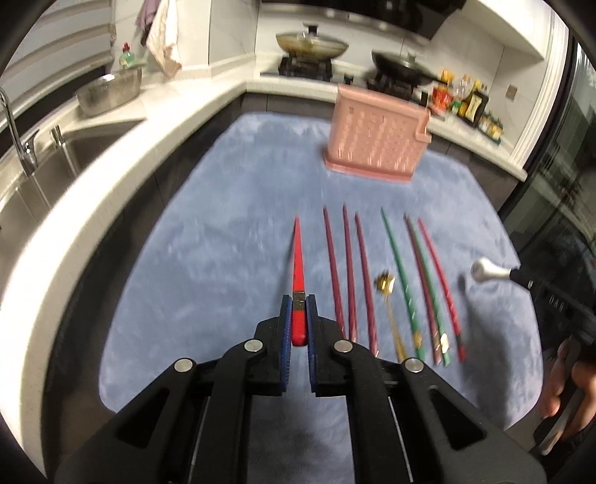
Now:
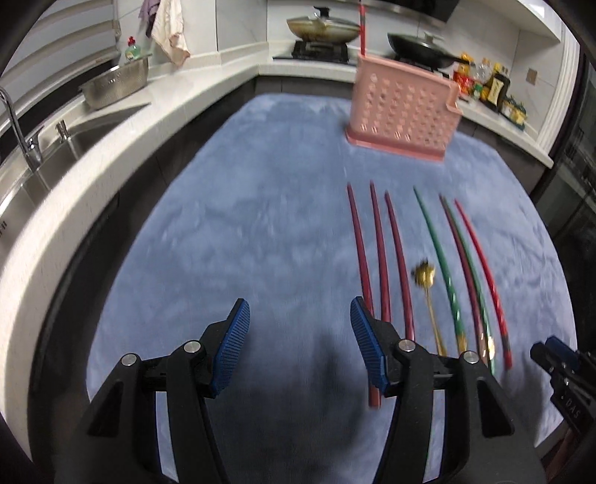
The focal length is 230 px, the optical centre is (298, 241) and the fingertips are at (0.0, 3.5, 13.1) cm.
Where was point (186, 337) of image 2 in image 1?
[197, 335]
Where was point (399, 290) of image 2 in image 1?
[363, 296]
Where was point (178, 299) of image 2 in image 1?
[186, 303]
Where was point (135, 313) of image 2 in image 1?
[148, 315]
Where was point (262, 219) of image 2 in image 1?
[253, 237]
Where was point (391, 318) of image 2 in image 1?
[356, 319]
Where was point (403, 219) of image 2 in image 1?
[369, 236]
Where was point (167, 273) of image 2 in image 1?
[175, 281]
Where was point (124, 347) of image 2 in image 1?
[138, 344]
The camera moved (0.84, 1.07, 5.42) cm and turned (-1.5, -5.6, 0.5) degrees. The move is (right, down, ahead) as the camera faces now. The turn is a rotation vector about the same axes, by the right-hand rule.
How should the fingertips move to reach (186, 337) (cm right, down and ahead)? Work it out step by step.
Same point in image 1: (197, 335)
Lens distortion: large, but it mostly cancels out here
Without the rotation = (197, 335) rotated by (1.5, 5.6, -0.5) degrees = (224, 326)
Disparity in x = 224 − 186 = 38 px
Pixels from centre = 224 − 298 = -74 px
Depth = (focal length × move right − pixels from centre × move ahead) / disparity = (230 × 0.84 − (-74) × 5.42) / 38 = (193.2 − (-401.08)) / 38 = 594.28 / 38 = 15.6 cm
Right of the camera ≈ -8.9 cm
Down from the camera ≈ 7.7 cm
Offset = (right, down, depth) − fingertips = (-8.9, 7.7, 15.6) − (0.0, 3.5, 13.1) = (-8.9, 4.2, 2.5) cm
Would closing now pinch that exact spot? no
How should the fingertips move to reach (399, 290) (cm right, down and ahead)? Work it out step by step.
Same point in image 1: (363, 296)
Lens distortion: too large to triangulate
Depth ≈ 19.3 cm
Right of the camera ≈ 9.3 cm
Down from the camera ≈ 4.5 cm
Offset = (right, down, depth) − fingertips = (9.3, 4.5, 19.3) − (0.0, 3.5, 13.1) = (9.3, 1.0, 6.2) cm
Would closing now pinch that exact spot? no
